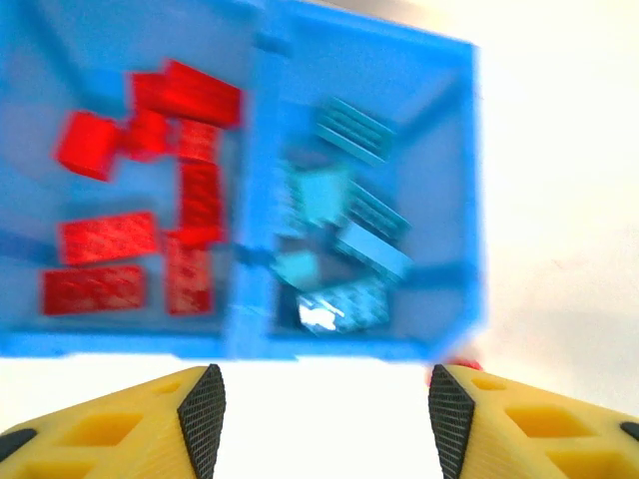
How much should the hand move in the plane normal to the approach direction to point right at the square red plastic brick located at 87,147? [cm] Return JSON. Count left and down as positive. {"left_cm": 17.1, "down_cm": -1.0}
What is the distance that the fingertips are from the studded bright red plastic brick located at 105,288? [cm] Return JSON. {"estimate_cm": 24.1}
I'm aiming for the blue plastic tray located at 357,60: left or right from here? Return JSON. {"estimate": "right"}
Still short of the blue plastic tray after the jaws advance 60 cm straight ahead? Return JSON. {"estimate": false}
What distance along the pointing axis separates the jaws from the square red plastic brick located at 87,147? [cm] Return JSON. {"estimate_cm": 21.1}
